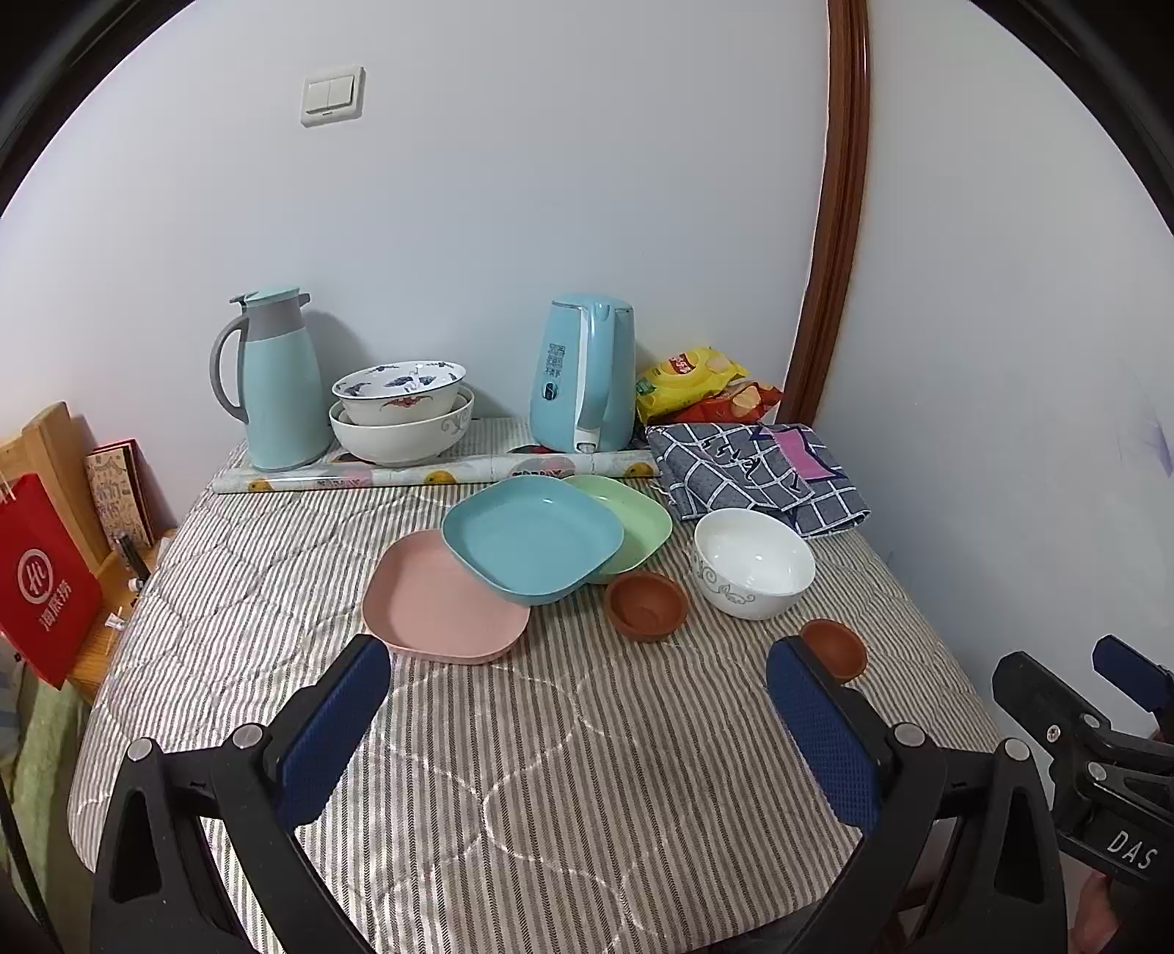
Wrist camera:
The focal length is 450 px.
The breadth of the kettle at [585, 382] is about 12.8 cm.
Out of the white bowl at [752, 564] and the kettle at [585, 382], the one further from the camera is the kettle.
Taking depth into account, the blue plate at [532, 534] and the kettle at [585, 382] are 21.2 cm apart.
